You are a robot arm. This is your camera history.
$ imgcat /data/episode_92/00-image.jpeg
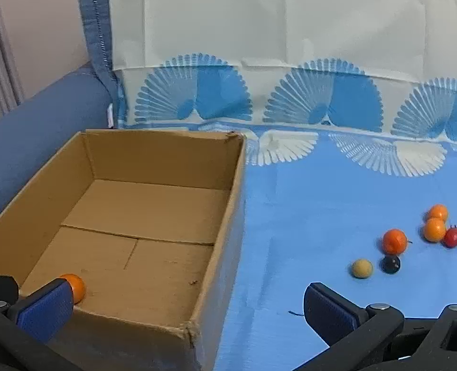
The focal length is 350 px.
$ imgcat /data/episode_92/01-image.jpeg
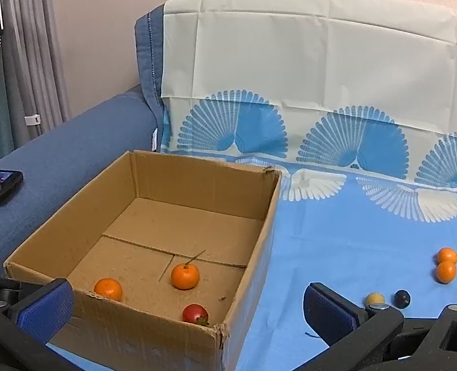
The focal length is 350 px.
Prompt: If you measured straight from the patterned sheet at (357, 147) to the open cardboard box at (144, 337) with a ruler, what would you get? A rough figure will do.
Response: 642 millimeters

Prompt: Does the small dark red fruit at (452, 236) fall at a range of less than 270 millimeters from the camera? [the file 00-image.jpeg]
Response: no

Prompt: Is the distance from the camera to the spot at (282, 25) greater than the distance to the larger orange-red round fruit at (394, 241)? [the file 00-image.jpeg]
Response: yes

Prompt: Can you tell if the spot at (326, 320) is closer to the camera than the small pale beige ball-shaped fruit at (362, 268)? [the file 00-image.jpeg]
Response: yes

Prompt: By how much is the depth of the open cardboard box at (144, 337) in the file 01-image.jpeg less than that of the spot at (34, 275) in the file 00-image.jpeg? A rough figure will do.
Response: 98 millimeters

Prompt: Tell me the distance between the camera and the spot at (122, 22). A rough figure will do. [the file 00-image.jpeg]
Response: 726 millimeters

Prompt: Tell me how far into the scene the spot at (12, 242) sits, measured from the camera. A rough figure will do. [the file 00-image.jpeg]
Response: 396 millimeters

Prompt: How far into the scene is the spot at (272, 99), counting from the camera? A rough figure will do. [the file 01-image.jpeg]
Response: 800 millimeters

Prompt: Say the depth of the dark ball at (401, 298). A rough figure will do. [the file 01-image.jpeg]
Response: 466 millimeters

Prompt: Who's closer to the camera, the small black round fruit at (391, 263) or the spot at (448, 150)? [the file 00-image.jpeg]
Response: the small black round fruit at (391, 263)

